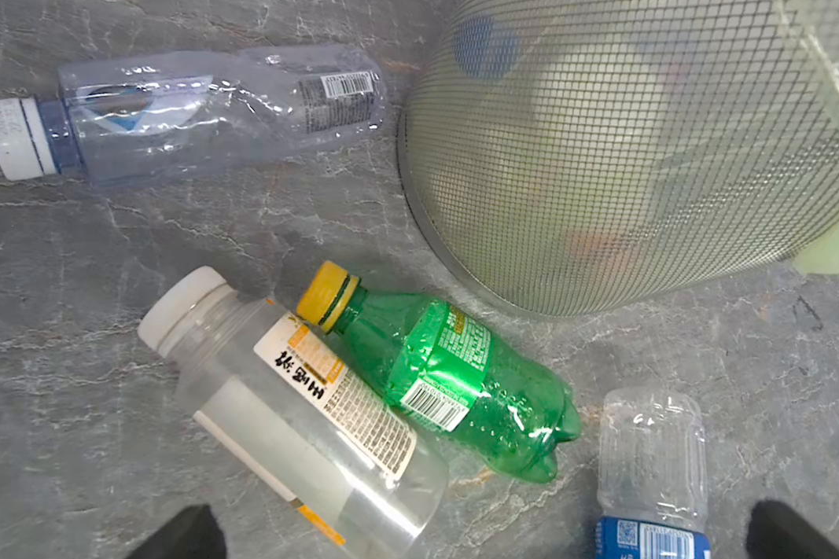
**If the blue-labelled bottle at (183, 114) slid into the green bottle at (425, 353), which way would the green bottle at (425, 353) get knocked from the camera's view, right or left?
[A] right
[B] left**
[A] right

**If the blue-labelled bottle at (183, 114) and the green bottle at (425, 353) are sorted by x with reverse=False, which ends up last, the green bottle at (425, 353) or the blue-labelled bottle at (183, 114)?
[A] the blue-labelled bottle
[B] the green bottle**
[B] the green bottle

